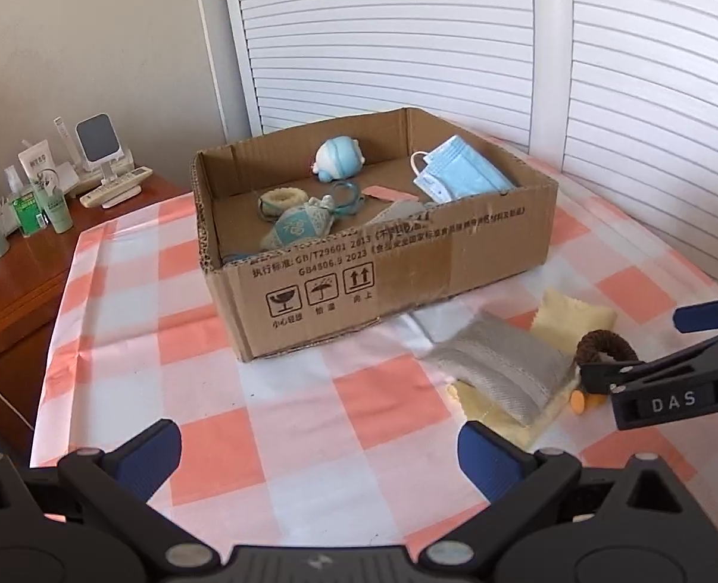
Query: I'd like to know the distance between the patterned sachet at pixel (x=298, y=226) and the checked cloth at pixel (x=313, y=396).
(A) 25.3 centimeters (B) 14.0 centimeters
Result: (B)
Query: Give the depth of pixel (x=669, y=203) relative to the camera.
(A) 19.7 centimeters (B) 43.1 centimeters (C) 9.0 centimeters (D) 4.1 centimeters
Result: (B)
Query: Farther one, the checked cloth at pixel (x=313, y=396) or the blue plush at pixel (x=339, y=157)?
(A) the blue plush (B) the checked cloth
Result: (A)
Query: Guess how far the patterned sachet at pixel (x=298, y=226) is from the lens.
(A) 34.3 centimeters (B) 9.4 centimeters (C) 17.9 centimeters (D) 4.9 centimeters
Result: (A)
Query: From where this photo was taken, how far away is the wooden nightstand at pixel (x=15, y=283)?
(A) 50.3 centimeters (B) 105.2 centimeters
Result: (A)
Query: How far is the cardboard box at pixel (x=384, y=276) from the scrunchie at pixel (x=605, y=346)?
(A) 29.3 centimeters (B) 15.2 centimeters
Result: (B)
Query: Is the gap between the camera and the cardboard box at pixel (x=384, y=276) smaller than 50 centimeters?
(A) Yes (B) No
Result: (A)
Query: How far apart, point to point, are the blue plush at pixel (x=339, y=157) and pixel (x=678, y=339)?
(A) 57.3 centimeters (B) 21.9 centimeters (C) 35.5 centimeters (D) 92.7 centimeters
Result: (C)
